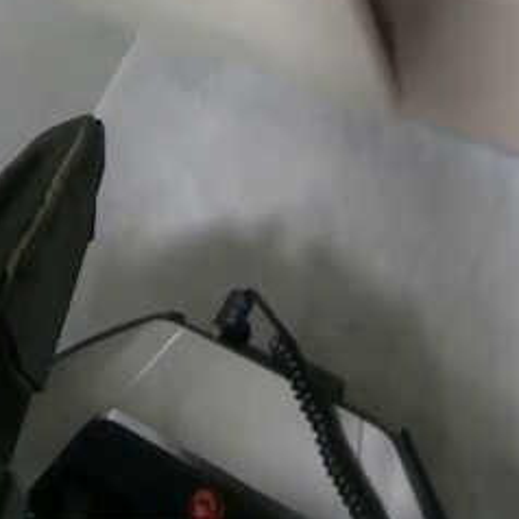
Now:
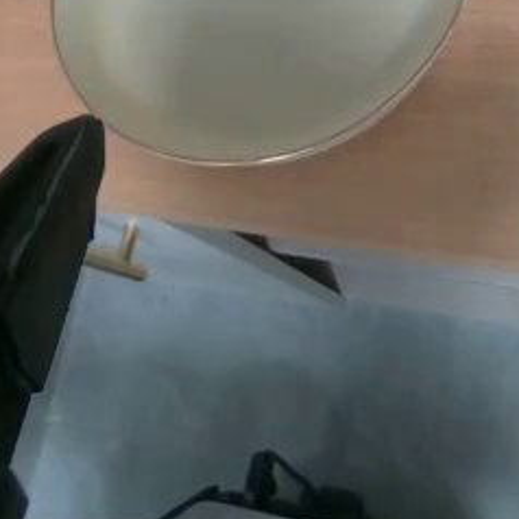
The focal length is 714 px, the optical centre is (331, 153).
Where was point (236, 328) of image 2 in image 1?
[272, 139]
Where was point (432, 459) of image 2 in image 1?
[453, 320]
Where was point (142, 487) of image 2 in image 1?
[132, 283]
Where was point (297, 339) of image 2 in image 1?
[335, 164]
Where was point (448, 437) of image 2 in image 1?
[477, 301]
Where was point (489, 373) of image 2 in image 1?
out of view
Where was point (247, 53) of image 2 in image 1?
out of view
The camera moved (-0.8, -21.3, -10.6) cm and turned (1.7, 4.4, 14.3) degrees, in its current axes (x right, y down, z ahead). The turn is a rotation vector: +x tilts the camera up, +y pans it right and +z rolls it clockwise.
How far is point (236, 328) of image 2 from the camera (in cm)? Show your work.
Match in image 1: (272, 139)
Lens distortion: small
With the camera's turn undone = (272, 139) rotated by (-1.7, -4.4, -14.3) degrees = (218, 182)
Parallax in y = 182 - 328 = -146 px
Pixels from centre = 182 - 153 = 29 px
Depth = (focal length · move down - pixels from centre · move ahead) / parallax = (714 · (-21.3) - 29 · (-10.6)) / (-146) = (-15208.2 - (-307.4)) / (-146) = -14900.8 / (-146) = 102.1 cm
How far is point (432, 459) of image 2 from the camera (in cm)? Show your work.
Match in image 1: (453, 320)
Lens distortion: small
With the camera's turn undone = (453, 320) rotated by (-1.7, -4.4, -14.3) degrees = (438, 312)
Parallax in y = 312 - 459 = -147 px
Pixels from centre = 312 - 153 = 159 px
Depth = (focal length · move down - pixels from centre · move ahead) / parallax = (714 · (-21.3) - 159 · (-10.6)) / (-147) = (-15208.2 - (-1685.4)) / (-147) = -13522.8 / (-147) = 92.0 cm
